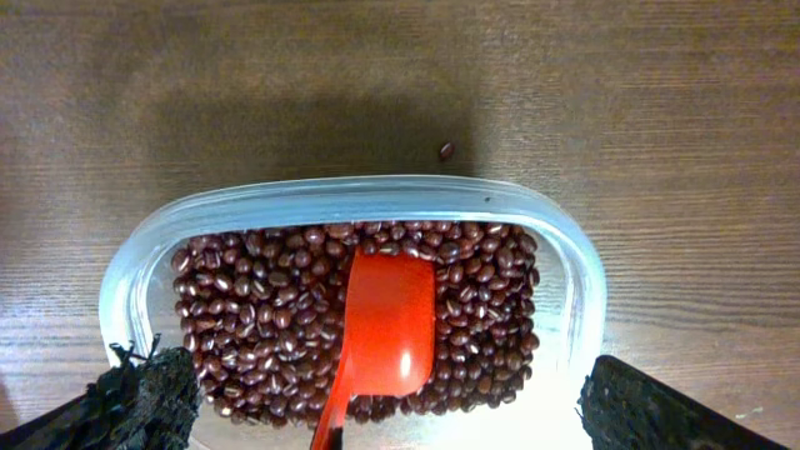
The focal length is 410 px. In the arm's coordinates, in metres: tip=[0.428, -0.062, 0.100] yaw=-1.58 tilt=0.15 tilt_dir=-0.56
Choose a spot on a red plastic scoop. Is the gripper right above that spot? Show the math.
Red plastic scoop: pixel (388, 344)
Spot straight below the gripper: (386, 286)
Offset right in the picture ≈ 0.000 m
Offset up in the picture ≈ -0.018 m
Picture right, in the arm's axes = (cos(yaw), sin(yaw)) = (cos(-1.58), sin(-1.58)) = (-0.009, -1.000)
Picture up, in the arm's axes = (-sin(yaw), cos(yaw)) = (1.000, -0.009)
Move = offset right · picture right + offset up · picture up = 0.000 · (-0.009, -1.000) + (-0.018) · (1.000, -0.009) = (-0.018, 0.000) m
New position = tip + move = (0.428, -0.062) + (-0.018, 0.000) = (0.410, -0.062) m
Distance to move = √((-0.018)² + 0.000²) = 0.018 m
Lined up (within 0.02 m)? 0.018 < 0.02, so yes
